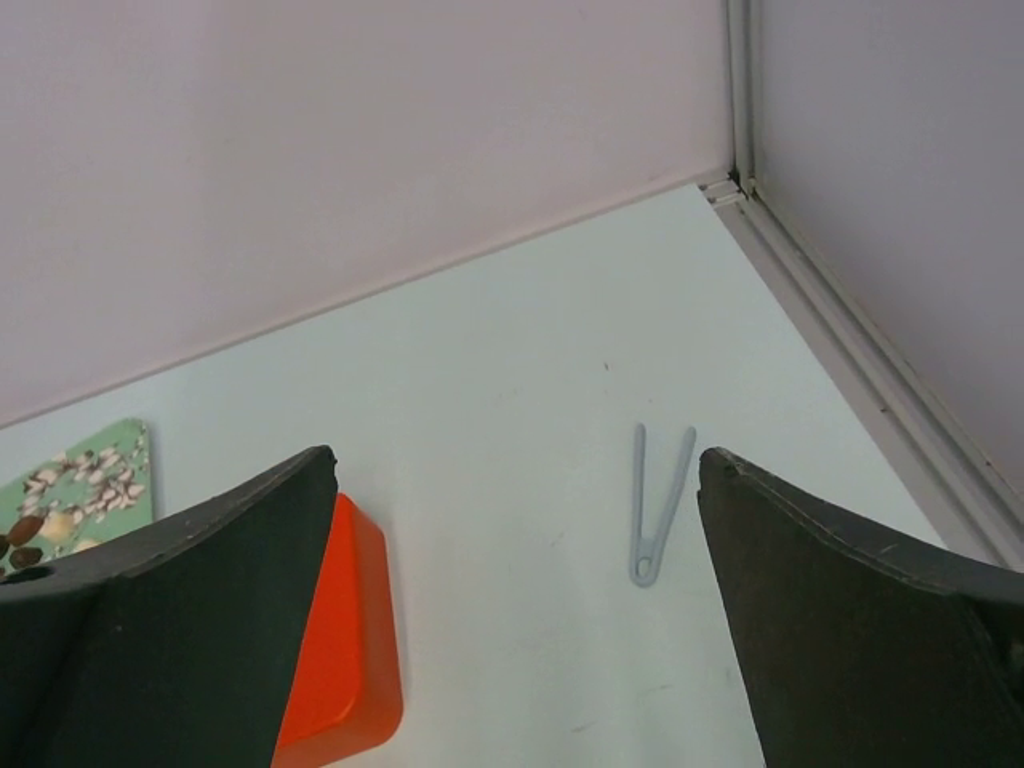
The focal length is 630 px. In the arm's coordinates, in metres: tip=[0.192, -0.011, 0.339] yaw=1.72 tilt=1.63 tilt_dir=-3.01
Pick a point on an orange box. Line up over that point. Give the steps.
Orange box: at (343, 711)
Where the gripper would land: (678, 758)
Offset right in the image ≈ -0.199 m
Offset up in the image ≈ 0.026 m
Image right, in the arm's axes = (cos(yaw), sin(yaw)) = (cos(1.72), sin(1.72)) = (-0.149, 0.989)
Image up, in the arm's axes = (-sin(yaw), cos(yaw)) = (-0.989, -0.149)
Move = offset right · image right + offset up · image up = -0.199 · (-0.149, 0.989) + 0.026 · (-0.989, -0.149) = (0.004, -0.201) m
Target = tip + move = (0.192, -0.011) + (0.004, -0.201) = (0.196, -0.212) m
Distance to move = √(0.004² + (-0.201)²) = 0.201 m
Lined up before the move (within 0.02 m)? 0.201 ≥ 0.02, so no
